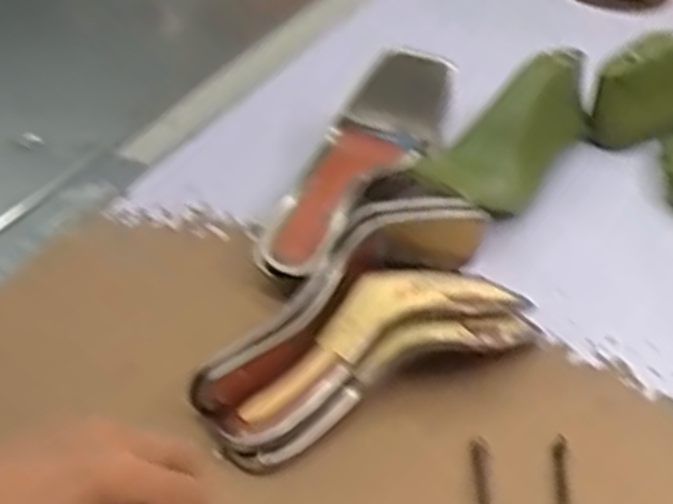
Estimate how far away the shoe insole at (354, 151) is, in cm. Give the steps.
Opposite edges: (440, 58), (278, 278)
Real size: about 20.7 cm
Apparent size = sqrt((440 - 278)^2 + (278 - 58)^2) = 273 px
Focal length: about 910 px
Depth = focal length * real size / apparent size = 910 * 20.7 / 273 = 69.0 cm
